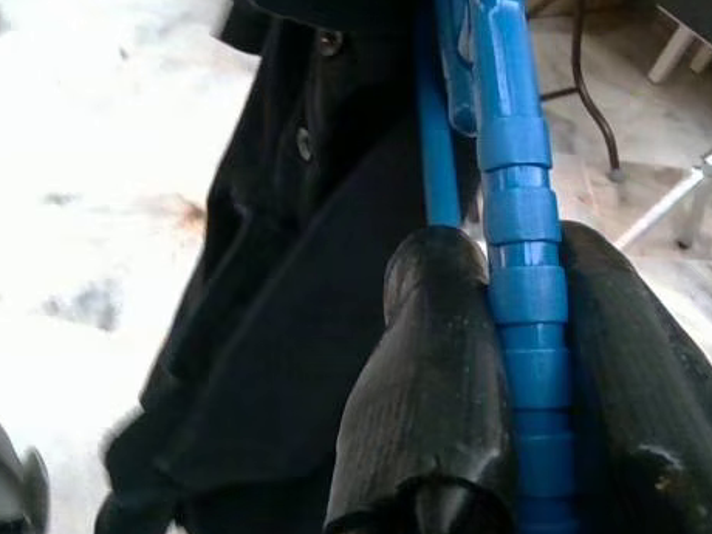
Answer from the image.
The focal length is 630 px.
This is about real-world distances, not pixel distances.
Distance from the spot at pixel column 612, row 381 to the spot at pixel column 308, row 93? Roughly is fine.

~14 centimetres.

Is the spot at pixel column 612, row 381 or the spot at pixel column 308, row 93 the nearer one?

The spot at pixel column 612, row 381.

What is the Euclidean distance between the spot at pixel column 697, row 376 and the spot at pixel column 127, row 254? Roughly is fine.

~101 centimetres.

Please tell me the depth of the spot at pixel column 697, row 376 as seen from the camera. Roughly is fine.

~6 centimetres.

If I'm looking through this camera, how far away is the spot at pixel column 79, row 223? Roughly is fine.

~101 centimetres.

Which is closer to where the photo was taken from, the spot at pixel column 95, row 344 or the spot at pixel column 42, row 171?

The spot at pixel column 95, row 344.

Give the depth of the spot at pixel column 127, row 254 relative to the camera. Roughly is fine.

~99 centimetres.

